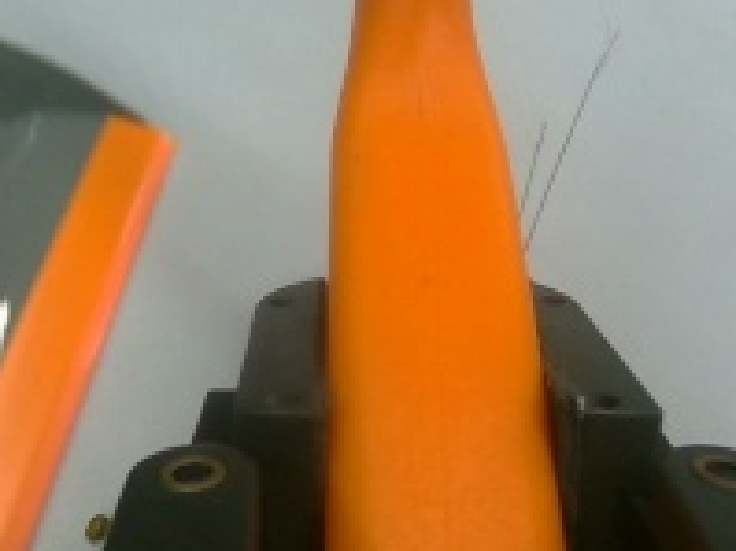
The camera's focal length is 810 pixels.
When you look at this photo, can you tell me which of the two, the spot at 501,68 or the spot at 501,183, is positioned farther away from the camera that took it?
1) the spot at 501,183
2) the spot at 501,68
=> 2)
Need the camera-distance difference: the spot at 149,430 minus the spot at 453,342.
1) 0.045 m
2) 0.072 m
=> 2)
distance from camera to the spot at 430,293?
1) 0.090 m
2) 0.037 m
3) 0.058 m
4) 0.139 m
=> 1)
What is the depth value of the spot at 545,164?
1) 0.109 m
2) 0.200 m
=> 2)
